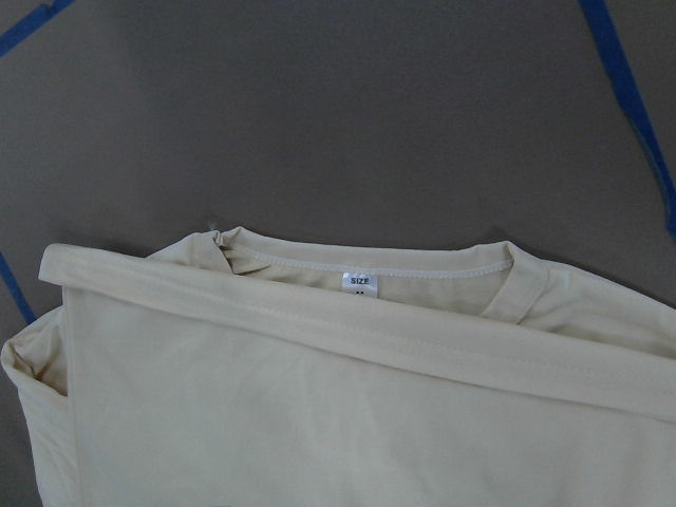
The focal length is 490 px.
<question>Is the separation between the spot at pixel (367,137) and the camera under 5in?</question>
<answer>no</answer>
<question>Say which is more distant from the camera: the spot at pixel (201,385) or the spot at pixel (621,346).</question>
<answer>the spot at pixel (201,385)</answer>
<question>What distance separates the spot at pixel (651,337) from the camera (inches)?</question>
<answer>approximately 9.8in</answer>
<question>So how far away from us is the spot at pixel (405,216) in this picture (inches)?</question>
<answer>approximately 10.5in</answer>
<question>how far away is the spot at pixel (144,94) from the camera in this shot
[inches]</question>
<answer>approximately 11.1in</answer>
